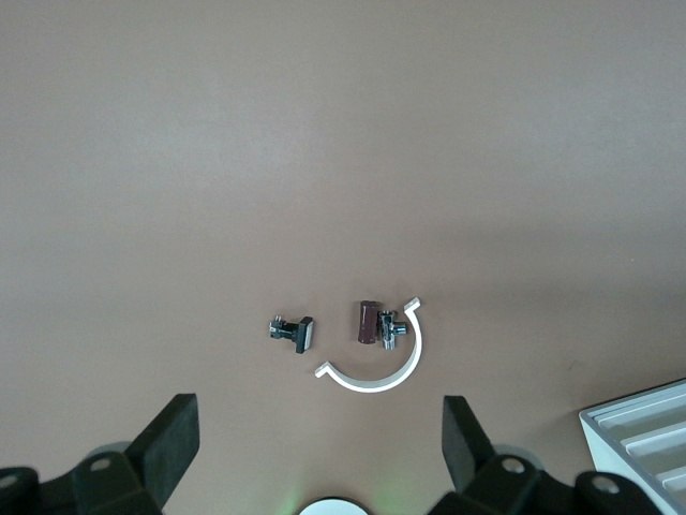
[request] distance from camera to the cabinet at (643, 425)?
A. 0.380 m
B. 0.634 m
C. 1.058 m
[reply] B. 0.634 m
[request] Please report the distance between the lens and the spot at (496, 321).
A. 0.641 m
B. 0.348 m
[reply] A. 0.641 m
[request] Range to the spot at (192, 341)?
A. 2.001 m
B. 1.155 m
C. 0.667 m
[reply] C. 0.667 m
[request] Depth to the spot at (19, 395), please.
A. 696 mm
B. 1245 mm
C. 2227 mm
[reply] A. 696 mm
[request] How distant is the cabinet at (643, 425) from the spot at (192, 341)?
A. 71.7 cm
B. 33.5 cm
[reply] A. 71.7 cm
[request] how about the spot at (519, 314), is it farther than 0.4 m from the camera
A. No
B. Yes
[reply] B. Yes
